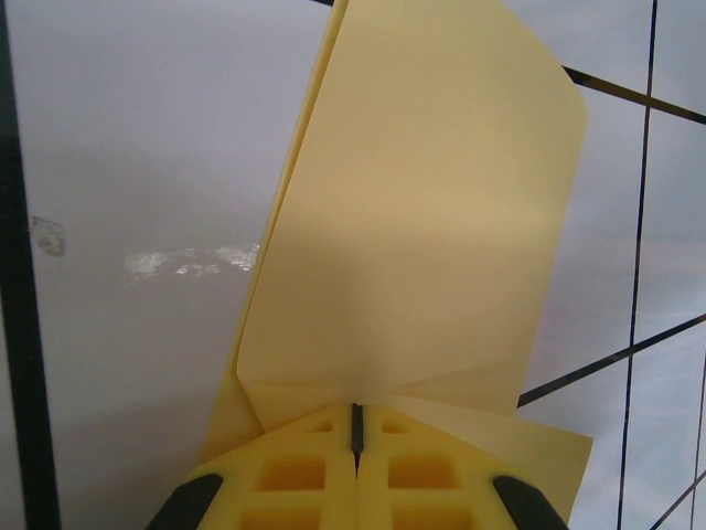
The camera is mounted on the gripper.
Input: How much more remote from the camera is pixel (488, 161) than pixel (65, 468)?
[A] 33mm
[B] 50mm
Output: B
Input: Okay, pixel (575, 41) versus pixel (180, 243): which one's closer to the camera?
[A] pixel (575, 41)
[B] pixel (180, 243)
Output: B
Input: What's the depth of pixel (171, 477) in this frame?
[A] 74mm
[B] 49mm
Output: A
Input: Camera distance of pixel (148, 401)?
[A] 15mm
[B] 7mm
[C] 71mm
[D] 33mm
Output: C
